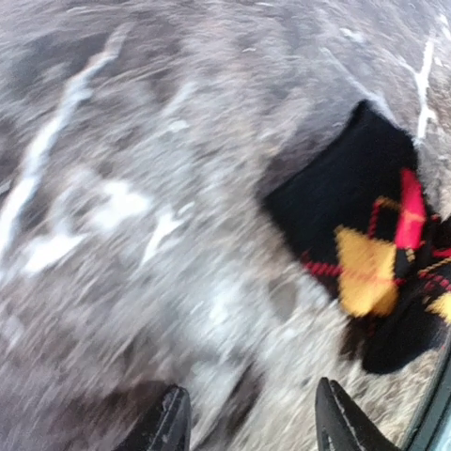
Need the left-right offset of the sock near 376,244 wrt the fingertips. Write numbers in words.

right by two inches

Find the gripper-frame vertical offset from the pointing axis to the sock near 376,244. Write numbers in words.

up by one inch

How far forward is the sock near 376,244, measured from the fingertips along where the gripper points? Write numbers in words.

two inches

